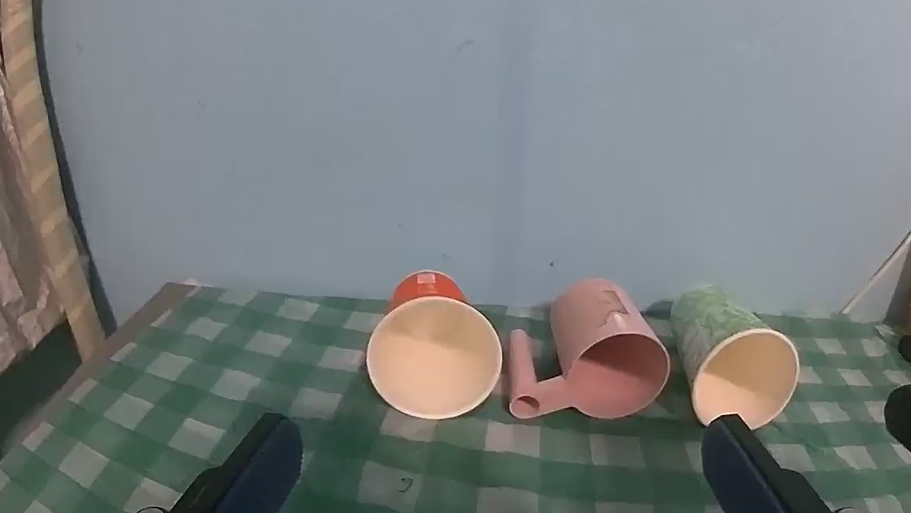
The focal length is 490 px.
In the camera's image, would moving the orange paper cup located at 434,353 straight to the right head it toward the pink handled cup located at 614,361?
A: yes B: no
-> A
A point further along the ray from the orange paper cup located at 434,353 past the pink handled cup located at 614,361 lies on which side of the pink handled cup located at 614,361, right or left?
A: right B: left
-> A
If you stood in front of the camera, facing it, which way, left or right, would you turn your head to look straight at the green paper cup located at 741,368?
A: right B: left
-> B
